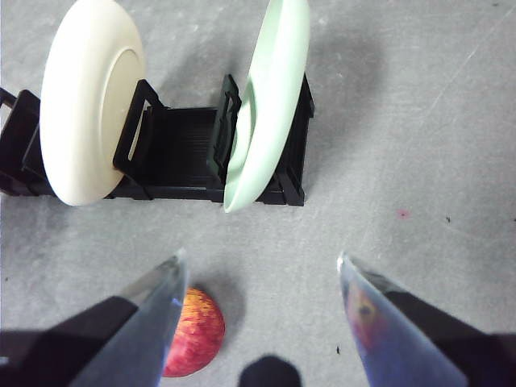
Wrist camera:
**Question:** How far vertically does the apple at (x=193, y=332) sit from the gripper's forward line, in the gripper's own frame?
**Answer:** 13.1 centimetres down.

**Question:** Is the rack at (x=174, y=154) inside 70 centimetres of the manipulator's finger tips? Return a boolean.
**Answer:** True

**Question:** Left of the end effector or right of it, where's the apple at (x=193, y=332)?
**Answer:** Left.

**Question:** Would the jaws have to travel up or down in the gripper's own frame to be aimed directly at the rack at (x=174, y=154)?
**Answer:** Down.

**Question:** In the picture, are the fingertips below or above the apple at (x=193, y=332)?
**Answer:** Above.

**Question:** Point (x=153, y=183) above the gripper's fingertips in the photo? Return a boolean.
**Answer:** True.

